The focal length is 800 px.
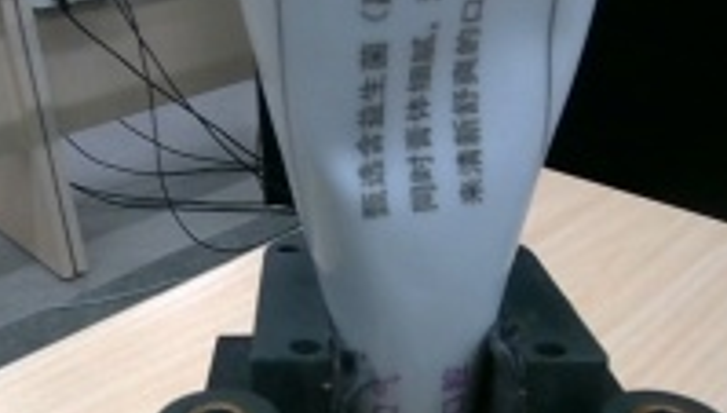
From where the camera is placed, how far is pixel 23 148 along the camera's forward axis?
1.577m

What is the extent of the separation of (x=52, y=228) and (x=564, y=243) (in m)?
1.396

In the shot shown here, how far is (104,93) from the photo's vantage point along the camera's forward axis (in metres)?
1.650

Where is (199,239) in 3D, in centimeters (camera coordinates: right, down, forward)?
(-39.0, 7.9, 186.0)

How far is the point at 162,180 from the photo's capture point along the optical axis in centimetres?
209.8

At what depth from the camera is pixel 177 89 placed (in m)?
1.775

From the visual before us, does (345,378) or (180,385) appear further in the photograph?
(180,385)

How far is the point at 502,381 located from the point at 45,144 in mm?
1640

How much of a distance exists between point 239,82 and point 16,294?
0.699 metres

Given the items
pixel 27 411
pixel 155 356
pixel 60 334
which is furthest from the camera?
pixel 60 334

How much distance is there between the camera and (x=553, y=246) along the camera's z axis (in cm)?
52.5

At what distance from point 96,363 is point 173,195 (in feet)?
5.449

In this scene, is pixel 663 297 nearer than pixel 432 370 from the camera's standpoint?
No

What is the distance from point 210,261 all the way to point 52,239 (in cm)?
34.3

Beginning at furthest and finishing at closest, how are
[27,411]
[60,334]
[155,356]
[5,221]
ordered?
[5,221], [60,334], [155,356], [27,411]

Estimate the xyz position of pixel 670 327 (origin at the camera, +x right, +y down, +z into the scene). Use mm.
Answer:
(169, 67, 443)

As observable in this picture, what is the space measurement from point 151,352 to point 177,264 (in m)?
1.374

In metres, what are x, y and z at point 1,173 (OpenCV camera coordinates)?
(-0.817, -0.074, 1.757)

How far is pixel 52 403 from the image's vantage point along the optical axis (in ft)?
1.299

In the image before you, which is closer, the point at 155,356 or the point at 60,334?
the point at 155,356

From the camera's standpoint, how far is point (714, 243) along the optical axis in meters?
0.526

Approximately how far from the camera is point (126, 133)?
2140 mm

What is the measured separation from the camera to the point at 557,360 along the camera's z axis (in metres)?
0.076
